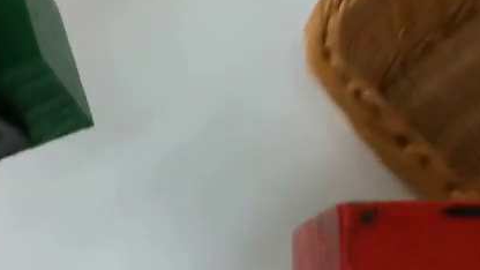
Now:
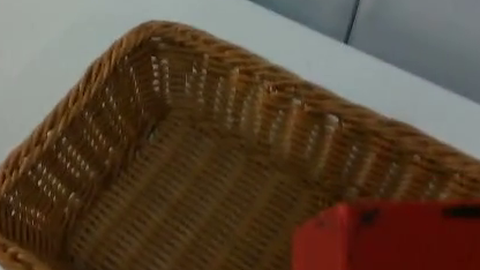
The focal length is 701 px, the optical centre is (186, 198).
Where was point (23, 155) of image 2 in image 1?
out of view
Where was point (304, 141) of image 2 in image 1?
out of view
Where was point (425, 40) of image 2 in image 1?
out of view
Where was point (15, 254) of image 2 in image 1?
[359, 91]
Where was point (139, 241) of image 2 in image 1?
[473, 116]
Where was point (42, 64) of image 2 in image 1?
out of view
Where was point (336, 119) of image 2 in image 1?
out of view
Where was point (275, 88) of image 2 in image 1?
out of view
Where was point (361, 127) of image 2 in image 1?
out of view
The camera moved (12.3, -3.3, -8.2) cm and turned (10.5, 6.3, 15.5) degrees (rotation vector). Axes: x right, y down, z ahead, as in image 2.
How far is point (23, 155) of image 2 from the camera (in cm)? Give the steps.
Match in image 1: out of view, so can't triangulate
Depth ≈ 40.8 cm
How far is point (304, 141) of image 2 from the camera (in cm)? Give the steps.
Match in image 1: out of view, so can't triangulate
Depth ≈ 44.3 cm
